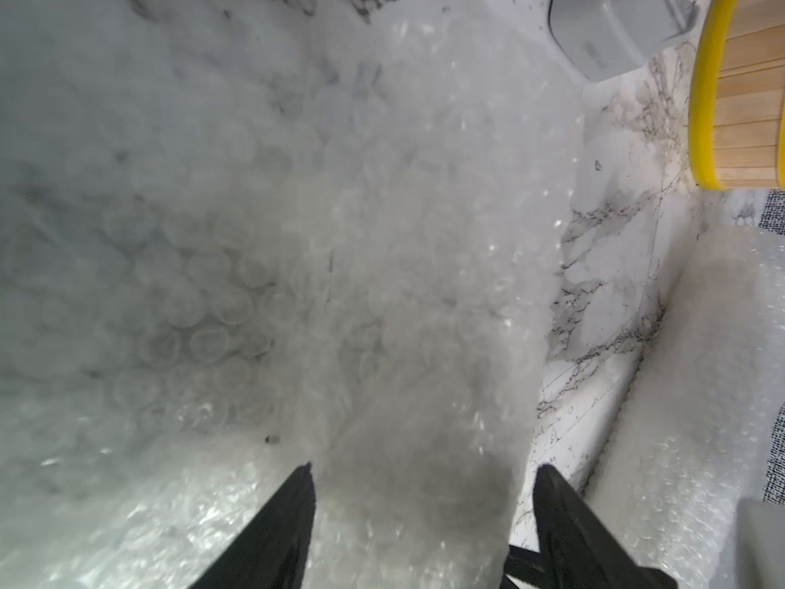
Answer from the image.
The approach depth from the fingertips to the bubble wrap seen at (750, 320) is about 153 mm.
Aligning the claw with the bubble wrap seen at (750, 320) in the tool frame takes 249 mm to the right and 46 mm down.
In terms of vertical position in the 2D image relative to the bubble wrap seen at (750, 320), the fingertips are further down.
